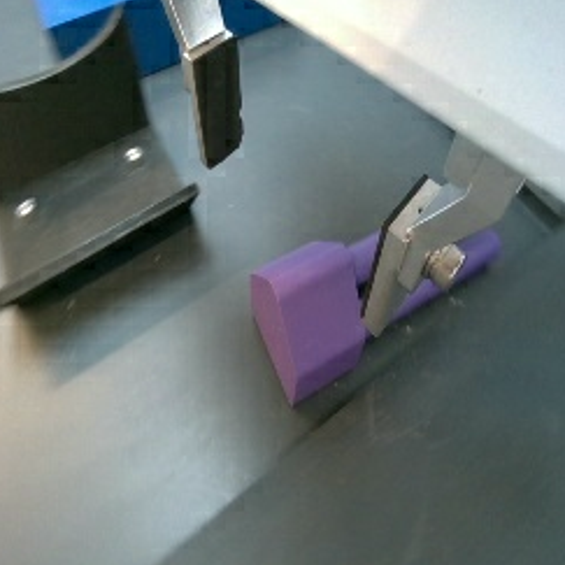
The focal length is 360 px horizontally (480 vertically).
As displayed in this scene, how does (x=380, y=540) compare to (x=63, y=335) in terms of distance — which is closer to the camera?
(x=380, y=540)

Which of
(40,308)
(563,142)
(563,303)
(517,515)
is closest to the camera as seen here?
(563,142)

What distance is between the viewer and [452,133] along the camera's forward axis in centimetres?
29.2

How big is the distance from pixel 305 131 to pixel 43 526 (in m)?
0.254

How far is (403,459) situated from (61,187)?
25.3 centimetres

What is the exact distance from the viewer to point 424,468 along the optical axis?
0.134 metres

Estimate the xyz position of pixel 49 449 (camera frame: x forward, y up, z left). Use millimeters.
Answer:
(182, -65, 120)

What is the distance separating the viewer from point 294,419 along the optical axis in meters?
0.191

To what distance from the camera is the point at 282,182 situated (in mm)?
266

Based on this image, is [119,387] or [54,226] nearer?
[119,387]

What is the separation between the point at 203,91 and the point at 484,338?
0.510 feet

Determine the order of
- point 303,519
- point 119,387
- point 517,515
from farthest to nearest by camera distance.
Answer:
1. point 119,387
2. point 303,519
3. point 517,515

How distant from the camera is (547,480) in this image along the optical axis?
0.112m

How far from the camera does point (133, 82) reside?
258mm

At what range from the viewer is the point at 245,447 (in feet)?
0.605

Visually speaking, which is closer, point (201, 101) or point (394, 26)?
point (394, 26)

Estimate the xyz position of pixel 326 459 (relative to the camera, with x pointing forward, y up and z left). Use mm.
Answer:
(159, -58, -19)

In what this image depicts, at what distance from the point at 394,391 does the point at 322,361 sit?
0.037 meters

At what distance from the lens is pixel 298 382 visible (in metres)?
0.173

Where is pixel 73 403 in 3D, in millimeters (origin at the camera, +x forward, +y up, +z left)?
(193, -49, 114)

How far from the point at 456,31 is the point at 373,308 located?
0.076 metres

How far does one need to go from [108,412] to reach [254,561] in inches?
4.11

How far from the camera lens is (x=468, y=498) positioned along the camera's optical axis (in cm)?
11.8
